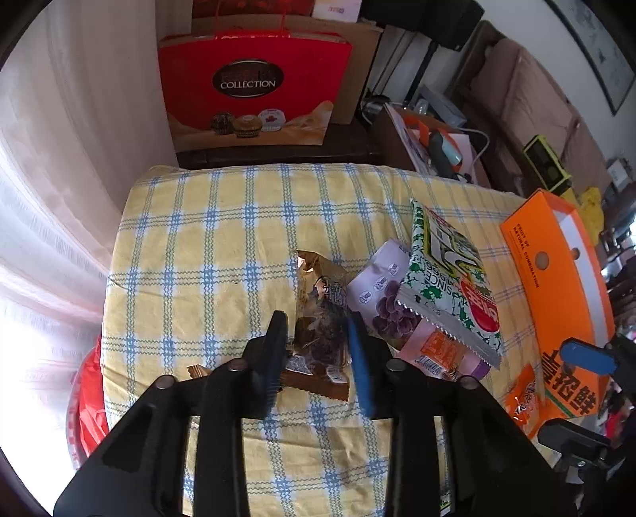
shallower of point <497, 347> and point <491, 260> - point <497, 347>
direct distance the brown snack packet seen at <322, 318>–the checked worktop seen at <223, 239> - 9.1 centimetres
distance between point <257, 255> and point <333, 439> - 12.8 centimetres
